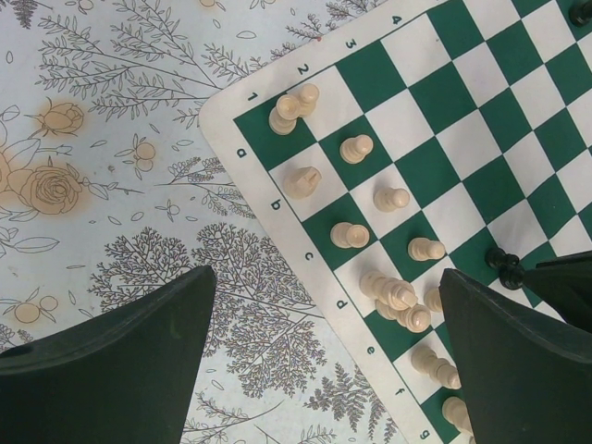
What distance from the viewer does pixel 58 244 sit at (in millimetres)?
228

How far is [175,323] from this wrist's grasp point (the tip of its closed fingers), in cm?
5.8

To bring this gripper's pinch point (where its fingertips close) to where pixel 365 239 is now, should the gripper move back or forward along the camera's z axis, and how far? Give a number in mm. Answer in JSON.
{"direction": "forward", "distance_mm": 76}

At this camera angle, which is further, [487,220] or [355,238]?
[487,220]

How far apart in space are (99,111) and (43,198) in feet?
0.183

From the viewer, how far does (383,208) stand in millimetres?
253

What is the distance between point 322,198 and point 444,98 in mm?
112

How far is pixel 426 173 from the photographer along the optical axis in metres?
0.263

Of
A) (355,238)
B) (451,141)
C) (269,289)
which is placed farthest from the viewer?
(451,141)

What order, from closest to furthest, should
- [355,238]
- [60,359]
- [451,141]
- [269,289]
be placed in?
[60,359]
[355,238]
[269,289]
[451,141]

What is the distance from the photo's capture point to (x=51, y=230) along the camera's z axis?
0.227m

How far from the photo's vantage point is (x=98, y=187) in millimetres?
231

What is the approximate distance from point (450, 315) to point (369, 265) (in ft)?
0.398

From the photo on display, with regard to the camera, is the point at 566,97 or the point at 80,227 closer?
the point at 80,227

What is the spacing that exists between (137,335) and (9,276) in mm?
174

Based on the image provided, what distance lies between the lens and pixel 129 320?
0.096m

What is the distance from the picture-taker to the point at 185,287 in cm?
12.3

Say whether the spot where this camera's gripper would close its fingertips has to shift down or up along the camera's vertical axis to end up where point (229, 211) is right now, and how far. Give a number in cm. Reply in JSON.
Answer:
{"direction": "up", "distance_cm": 2.7}

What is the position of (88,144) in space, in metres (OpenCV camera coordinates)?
(-0.114, -0.043, 0.231)

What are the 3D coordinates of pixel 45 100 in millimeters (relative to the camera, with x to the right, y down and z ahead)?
(-134, -66, 228)

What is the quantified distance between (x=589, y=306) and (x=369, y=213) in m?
0.136

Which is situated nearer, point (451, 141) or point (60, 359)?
point (60, 359)

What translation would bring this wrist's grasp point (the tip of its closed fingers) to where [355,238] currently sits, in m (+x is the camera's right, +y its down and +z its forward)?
(0.022, -0.011, 0.076)

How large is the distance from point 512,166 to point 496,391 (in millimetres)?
225

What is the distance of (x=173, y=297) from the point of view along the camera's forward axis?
114 mm

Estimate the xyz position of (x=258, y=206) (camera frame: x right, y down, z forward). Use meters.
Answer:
(-0.022, -0.009, 0.245)

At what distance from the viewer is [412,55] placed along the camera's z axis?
0.861 feet
